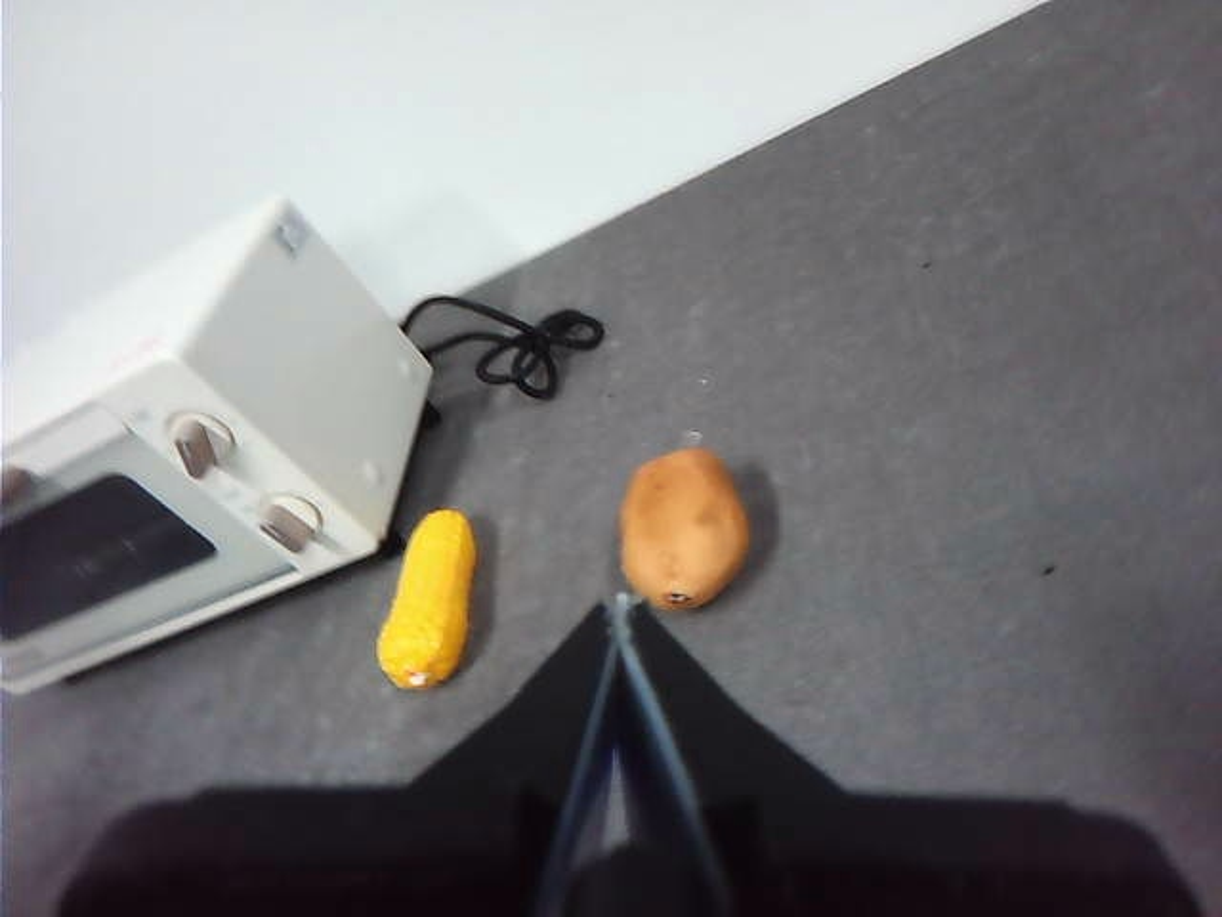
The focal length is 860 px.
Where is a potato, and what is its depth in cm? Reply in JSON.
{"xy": [684, 528], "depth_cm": 40.7}
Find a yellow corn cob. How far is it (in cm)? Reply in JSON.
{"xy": [428, 597], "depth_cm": 48.8}
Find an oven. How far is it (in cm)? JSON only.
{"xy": [210, 440], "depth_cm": 49.8}
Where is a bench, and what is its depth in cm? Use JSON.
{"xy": [955, 384], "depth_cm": 45.4}
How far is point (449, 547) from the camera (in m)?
0.521
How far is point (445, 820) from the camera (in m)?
0.054
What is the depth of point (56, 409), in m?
0.484
